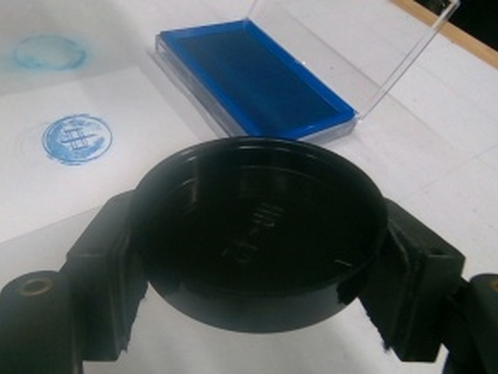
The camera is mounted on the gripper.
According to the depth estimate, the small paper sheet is 20.5 centimeters from the camera.
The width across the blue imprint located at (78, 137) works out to 4.0 centimeters.
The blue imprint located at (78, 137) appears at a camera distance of 22.1 centimeters.
